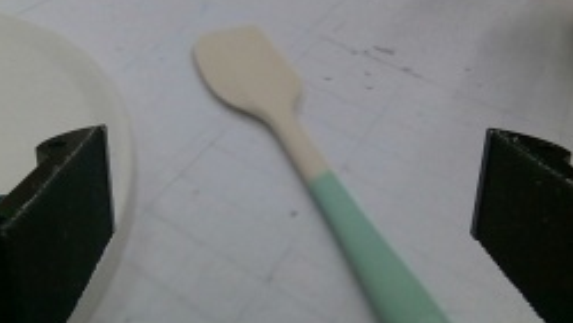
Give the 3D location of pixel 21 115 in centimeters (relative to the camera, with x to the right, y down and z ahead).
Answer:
(-9.9, -1.7, 17.7)

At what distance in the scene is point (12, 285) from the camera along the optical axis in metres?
0.064

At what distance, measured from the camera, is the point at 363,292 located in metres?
0.162

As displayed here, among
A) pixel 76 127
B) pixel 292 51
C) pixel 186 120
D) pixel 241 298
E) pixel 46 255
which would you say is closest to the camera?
pixel 46 255

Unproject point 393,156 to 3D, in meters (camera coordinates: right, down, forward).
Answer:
(0.043, -0.002, 0.206)

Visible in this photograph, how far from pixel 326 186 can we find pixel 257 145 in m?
0.032

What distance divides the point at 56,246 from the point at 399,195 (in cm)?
14.1

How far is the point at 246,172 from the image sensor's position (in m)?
0.189

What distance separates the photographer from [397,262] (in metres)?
0.171

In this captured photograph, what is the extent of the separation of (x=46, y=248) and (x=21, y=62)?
0.508ft

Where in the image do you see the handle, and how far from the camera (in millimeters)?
(383,280), 166 millimeters

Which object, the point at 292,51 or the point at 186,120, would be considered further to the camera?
the point at 292,51

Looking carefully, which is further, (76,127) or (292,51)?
(292,51)

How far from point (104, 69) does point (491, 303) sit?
0.587 ft

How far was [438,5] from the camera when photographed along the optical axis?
0.988 feet

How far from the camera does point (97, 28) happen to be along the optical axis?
239 millimetres

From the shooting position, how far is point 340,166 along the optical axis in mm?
199

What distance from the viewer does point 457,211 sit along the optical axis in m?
0.191
